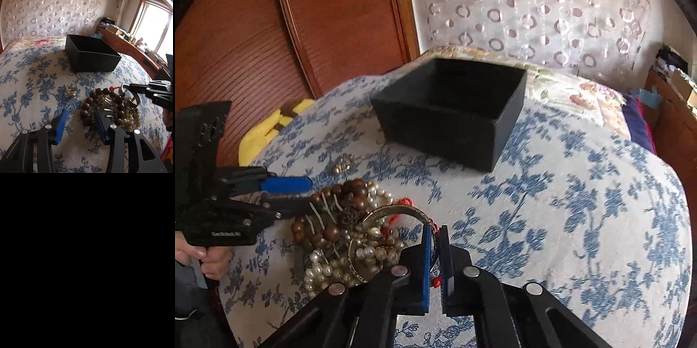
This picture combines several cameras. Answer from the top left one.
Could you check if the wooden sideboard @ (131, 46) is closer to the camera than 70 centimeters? No
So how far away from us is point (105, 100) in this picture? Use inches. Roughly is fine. Its depth is about 5 inches.
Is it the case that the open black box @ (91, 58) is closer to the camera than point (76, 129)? No
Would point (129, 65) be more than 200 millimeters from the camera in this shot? Yes
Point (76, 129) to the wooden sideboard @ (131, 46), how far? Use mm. approx 1547 millimeters
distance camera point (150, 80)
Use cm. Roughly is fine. Approximately 33 centimeters.
